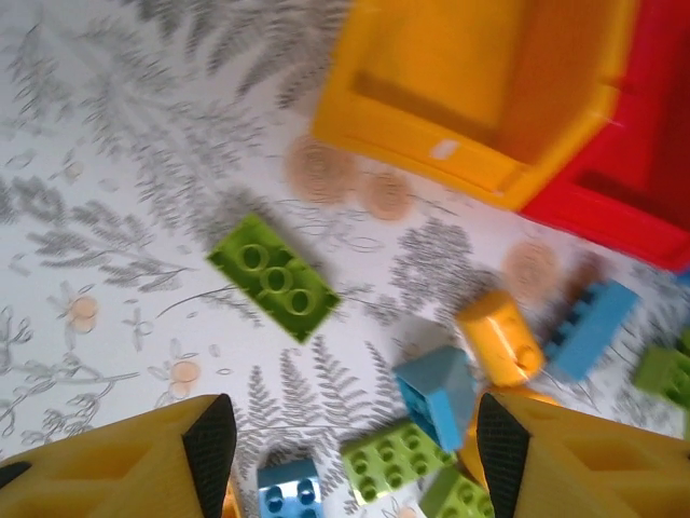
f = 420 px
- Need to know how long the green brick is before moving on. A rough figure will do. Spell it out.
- Sixty-three millimetres.
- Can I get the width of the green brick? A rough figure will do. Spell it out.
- Thirty millimetres.
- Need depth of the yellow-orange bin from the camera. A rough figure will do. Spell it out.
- Two hundred fifty-two millimetres.
